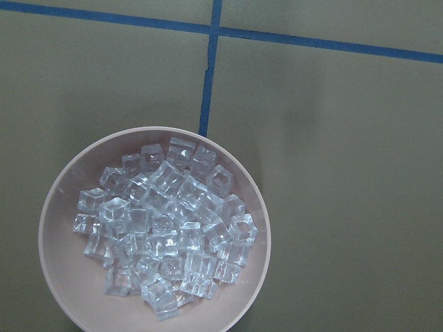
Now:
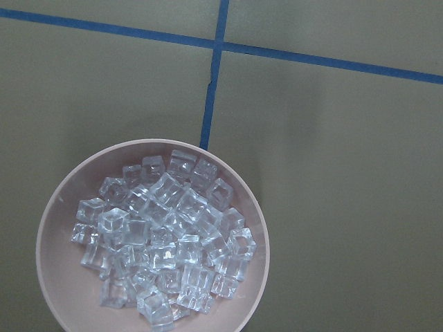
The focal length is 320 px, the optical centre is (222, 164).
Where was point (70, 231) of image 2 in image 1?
[72, 221]
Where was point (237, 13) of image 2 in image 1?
out of view
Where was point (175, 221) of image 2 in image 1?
[176, 209]
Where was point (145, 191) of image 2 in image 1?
[145, 180]
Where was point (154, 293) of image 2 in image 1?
[157, 280]
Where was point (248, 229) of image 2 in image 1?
[249, 215]
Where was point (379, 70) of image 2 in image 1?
[379, 51]
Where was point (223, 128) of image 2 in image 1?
[222, 114]
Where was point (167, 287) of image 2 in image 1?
[170, 274]
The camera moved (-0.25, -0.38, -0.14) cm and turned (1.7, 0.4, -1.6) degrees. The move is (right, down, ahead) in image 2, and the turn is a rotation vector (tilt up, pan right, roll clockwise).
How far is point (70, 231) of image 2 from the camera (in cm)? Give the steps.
Same point in image 1: (72, 221)
Lens distortion: small
With the camera's turn undone = (72, 221) rotated by (-1.7, -0.4, 1.6) degrees = (67, 227)
Disparity in y = 227 − 231 = -4 px, too small to triangulate
Depth ≈ 31.3 cm
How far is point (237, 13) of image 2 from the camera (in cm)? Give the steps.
Same point in image 1: out of view, so can't triangulate
Depth ≈ 37.3 cm
